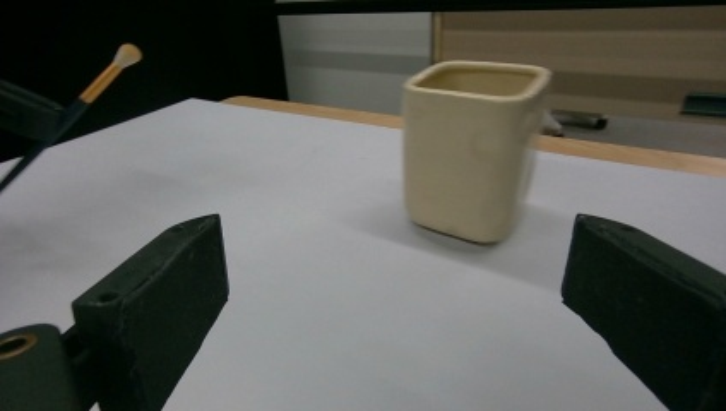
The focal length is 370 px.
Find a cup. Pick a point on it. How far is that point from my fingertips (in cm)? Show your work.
Where the fingertips would meet: pixel (391, 226), depth ≈ 11.2 cm
Cup: pixel (473, 100), depth ≈ 21.0 cm
Forward = object depth - fingertip depth = 21.0 - 11.2 = 9.8 cm
Right of the fingertips ≈ 5.4 cm
Down from the fingertips ≈ -6.6 cm
Total distance = √(forward² + right² + down²) = √(9.8² + 5.4² + (-6.6)²) = 13.0 cm
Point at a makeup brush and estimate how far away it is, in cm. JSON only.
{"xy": [127, 57], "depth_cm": 26.3}
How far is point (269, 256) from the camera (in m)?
0.273
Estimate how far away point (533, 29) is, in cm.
122.2
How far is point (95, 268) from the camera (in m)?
0.277
